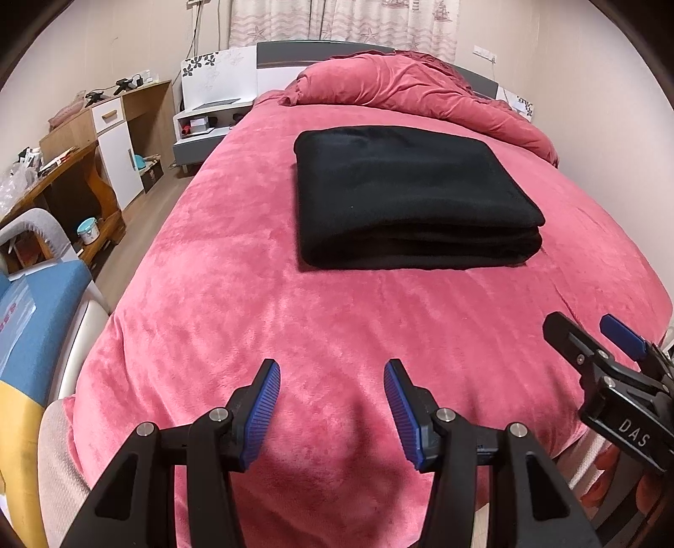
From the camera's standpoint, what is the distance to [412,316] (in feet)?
0.73

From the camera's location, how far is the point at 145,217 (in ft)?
3.75

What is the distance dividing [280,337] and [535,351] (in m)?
0.26

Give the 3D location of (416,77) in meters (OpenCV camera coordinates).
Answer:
(0.421, -1.057, 0.888)

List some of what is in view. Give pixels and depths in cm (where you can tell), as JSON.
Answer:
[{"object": "black pants", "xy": [408, 198], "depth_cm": 22.4}, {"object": "bunched pink duvet", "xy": [413, 97], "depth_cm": 88.5}, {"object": "pink bed cover", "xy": [236, 295], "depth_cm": 22.6}, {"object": "blue chair", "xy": [33, 322]}]

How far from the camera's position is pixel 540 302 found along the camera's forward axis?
247 millimetres

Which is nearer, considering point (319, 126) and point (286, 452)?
point (286, 452)

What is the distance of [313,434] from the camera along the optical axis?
0.15 metres

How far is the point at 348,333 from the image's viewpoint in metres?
0.21

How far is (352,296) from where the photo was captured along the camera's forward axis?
0.766 feet

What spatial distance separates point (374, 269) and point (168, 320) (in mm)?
207

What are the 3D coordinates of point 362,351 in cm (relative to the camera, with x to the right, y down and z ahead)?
(2.5, 4.6, 19.7)

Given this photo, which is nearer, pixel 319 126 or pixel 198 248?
pixel 198 248

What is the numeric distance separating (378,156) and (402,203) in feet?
0.30

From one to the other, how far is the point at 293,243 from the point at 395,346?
153 mm

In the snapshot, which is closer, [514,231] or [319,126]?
[514,231]

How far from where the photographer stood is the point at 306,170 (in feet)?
0.89

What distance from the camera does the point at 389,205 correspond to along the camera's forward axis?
22.0 centimetres
